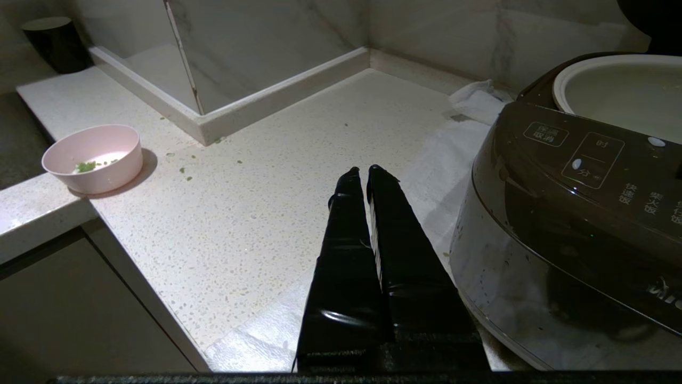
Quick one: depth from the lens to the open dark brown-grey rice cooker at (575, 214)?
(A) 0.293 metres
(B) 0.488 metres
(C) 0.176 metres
C
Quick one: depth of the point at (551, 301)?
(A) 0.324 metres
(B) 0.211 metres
B
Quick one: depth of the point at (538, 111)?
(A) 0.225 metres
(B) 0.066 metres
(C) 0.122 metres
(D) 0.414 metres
A
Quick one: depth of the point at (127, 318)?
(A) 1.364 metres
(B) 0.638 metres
B
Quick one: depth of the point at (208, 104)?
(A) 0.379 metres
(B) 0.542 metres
B
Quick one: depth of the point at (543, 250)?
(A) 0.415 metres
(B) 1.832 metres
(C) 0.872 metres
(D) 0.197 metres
D
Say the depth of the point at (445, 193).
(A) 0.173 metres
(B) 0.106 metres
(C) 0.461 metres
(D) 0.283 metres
C
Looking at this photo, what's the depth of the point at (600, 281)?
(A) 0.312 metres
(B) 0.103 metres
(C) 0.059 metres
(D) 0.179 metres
D
